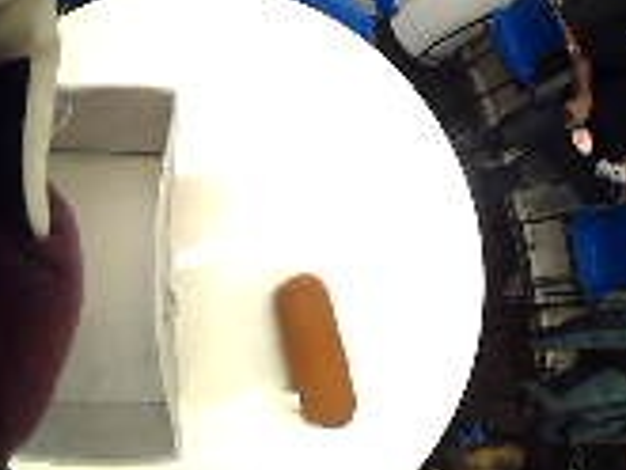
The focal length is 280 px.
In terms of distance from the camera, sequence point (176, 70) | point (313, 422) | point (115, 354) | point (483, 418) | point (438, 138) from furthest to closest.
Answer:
point (483, 418), point (438, 138), point (176, 70), point (313, 422), point (115, 354)

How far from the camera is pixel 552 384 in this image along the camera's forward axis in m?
1.025

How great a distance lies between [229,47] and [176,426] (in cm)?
55.7

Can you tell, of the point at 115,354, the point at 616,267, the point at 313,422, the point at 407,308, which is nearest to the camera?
the point at 115,354

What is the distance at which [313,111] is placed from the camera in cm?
50.3

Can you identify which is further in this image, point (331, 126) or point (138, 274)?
point (331, 126)

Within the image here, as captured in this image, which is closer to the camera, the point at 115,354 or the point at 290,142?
the point at 115,354

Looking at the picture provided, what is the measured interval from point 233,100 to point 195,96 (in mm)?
62

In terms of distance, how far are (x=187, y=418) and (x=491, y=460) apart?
1.337 metres

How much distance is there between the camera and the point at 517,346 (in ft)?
5.960

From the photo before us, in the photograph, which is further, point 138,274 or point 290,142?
point 290,142

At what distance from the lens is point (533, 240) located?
214.7 centimetres

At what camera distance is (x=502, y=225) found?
2.053 m

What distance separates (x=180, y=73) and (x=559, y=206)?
2.632m

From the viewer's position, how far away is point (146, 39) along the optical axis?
1.269 ft

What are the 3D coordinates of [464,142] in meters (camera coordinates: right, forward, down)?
(1.137, 1.891, -0.711)

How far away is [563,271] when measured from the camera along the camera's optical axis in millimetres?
1922

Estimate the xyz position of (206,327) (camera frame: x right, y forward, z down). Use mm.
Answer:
(-144, 365, 123)

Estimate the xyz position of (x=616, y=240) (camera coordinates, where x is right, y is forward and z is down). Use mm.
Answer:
(1401, 855, 43)

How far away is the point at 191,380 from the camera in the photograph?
0.342m

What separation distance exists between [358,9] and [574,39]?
4.979ft

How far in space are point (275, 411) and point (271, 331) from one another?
11.9 cm

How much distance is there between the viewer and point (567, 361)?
5.848 feet
